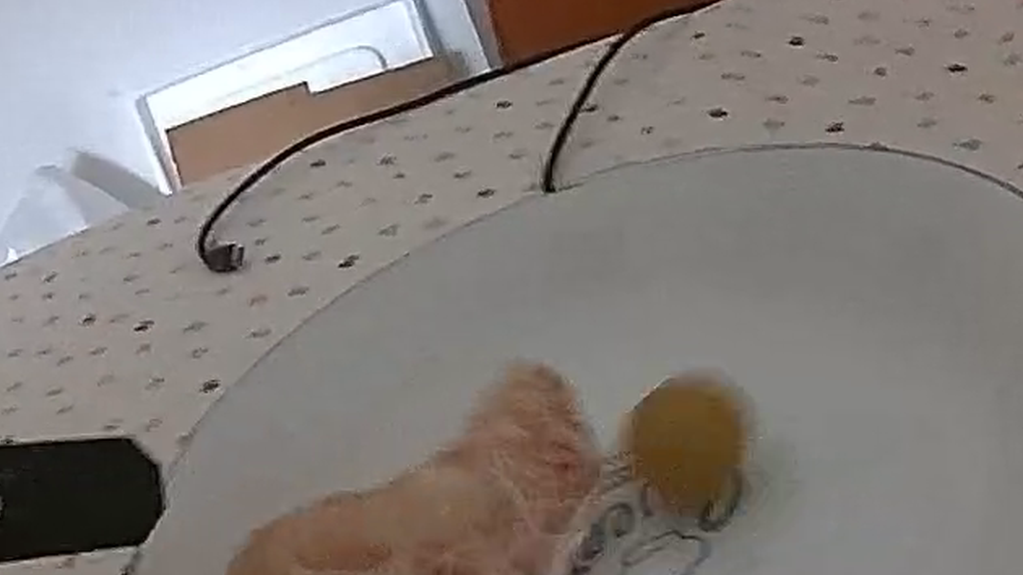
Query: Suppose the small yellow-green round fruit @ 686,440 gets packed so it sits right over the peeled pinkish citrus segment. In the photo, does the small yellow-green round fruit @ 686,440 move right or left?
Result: Left
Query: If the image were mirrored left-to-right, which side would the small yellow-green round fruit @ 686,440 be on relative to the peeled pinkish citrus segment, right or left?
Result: Left
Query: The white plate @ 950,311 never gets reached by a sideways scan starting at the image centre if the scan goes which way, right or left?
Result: Left
